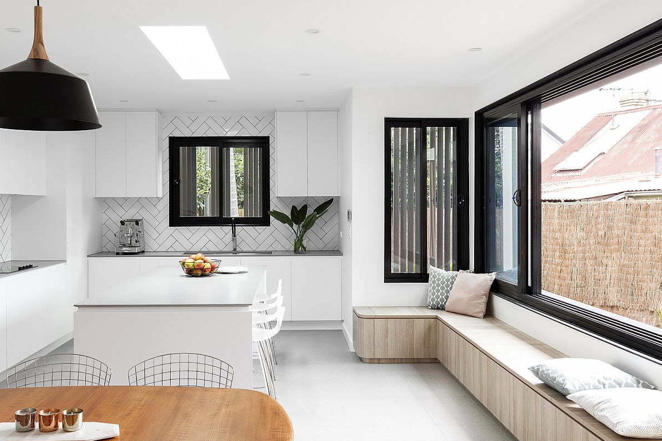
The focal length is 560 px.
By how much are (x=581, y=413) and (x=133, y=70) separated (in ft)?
13.0

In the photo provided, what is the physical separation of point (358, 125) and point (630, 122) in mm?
2483

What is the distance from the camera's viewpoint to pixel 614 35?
311 centimetres

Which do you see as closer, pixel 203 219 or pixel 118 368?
pixel 118 368

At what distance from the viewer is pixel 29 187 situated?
17.4 ft

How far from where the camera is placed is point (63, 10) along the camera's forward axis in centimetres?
308

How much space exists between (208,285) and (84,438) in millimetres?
2389

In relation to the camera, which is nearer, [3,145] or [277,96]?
[3,145]

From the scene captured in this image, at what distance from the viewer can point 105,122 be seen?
626 cm

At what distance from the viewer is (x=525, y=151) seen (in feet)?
14.0

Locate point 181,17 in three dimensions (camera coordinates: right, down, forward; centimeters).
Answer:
(-89, -121, 325)

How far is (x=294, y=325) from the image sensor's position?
644 cm

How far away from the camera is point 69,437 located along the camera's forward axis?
1700 millimetres

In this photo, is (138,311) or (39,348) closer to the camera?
(138,311)

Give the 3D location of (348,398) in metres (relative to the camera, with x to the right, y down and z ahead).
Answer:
(0.13, 1.32, 4.17)

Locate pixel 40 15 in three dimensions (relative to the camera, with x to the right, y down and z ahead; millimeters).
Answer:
(-1019, -720, 1898)

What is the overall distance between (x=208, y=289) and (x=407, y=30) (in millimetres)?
2205

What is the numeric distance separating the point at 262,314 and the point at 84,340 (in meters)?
1.32

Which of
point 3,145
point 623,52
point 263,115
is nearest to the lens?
point 623,52

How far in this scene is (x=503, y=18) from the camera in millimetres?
3421

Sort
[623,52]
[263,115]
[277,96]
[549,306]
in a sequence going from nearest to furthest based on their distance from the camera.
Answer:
[623,52], [549,306], [277,96], [263,115]

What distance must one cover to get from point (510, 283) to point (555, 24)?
80.7 inches

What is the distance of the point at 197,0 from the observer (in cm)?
300
